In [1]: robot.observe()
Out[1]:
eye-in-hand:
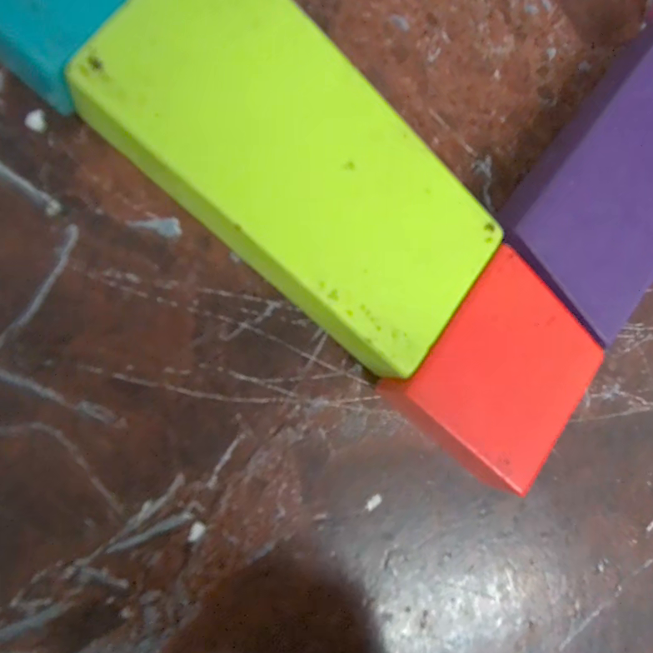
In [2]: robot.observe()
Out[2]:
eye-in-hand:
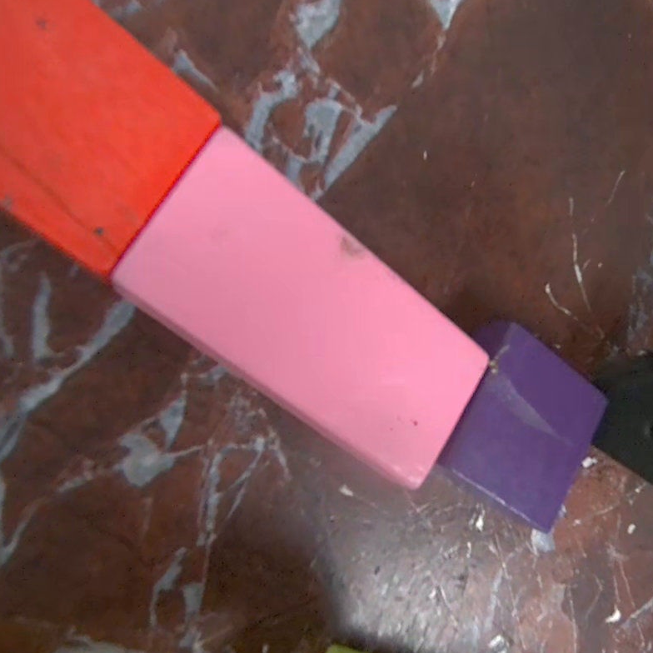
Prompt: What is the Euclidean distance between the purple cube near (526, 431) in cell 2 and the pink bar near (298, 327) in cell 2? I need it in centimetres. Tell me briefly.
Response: Close to 4.9 cm.

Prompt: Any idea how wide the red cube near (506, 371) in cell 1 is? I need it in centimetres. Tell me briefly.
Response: I'd put it at 3.2 cm.

